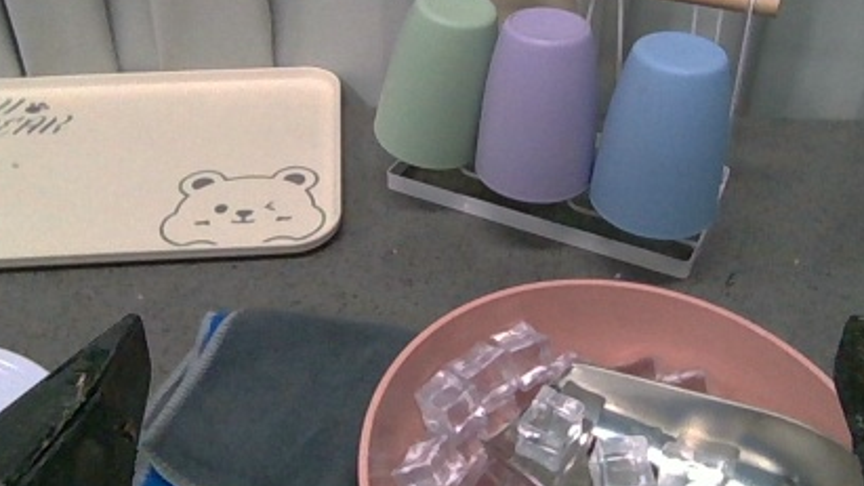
What left/right and up/down correction puts the metal scoop dead ahead of the jaws? A rough figure will do.
Translate 13 cm right and 19 cm down.
By how much should the gripper move forward to bring its tips level with the metal scoop? A rough figure will do.
Approx. 13 cm.
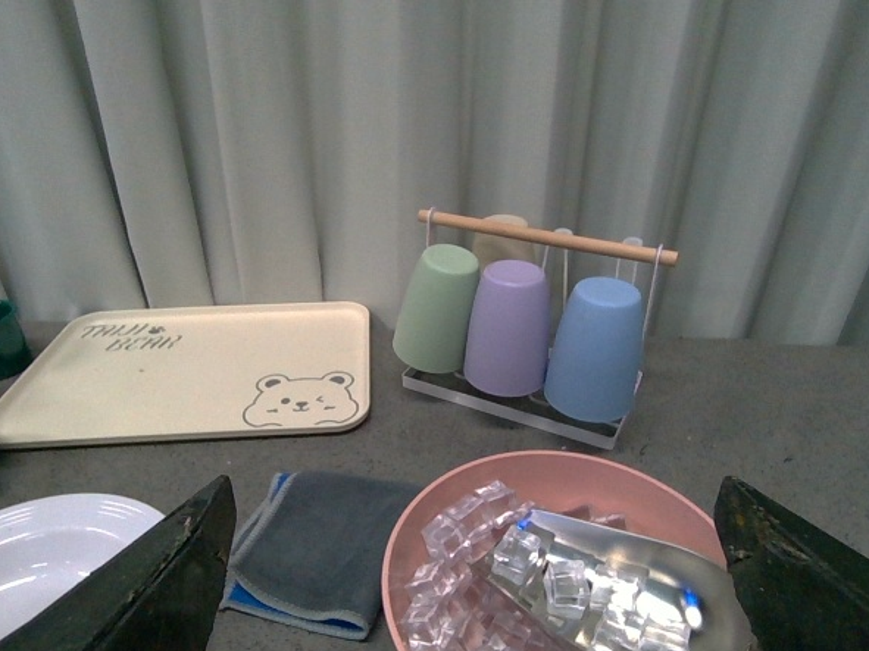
What left/right and up/down correction puts the metal scoop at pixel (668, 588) dead ahead of the jaws? A rough figure will do.
Translate 12 cm right and 19 cm down.
By how much should the gripper move forward to bring its tips level with the metal scoop? A rough figure will do.
Approx. 13 cm.
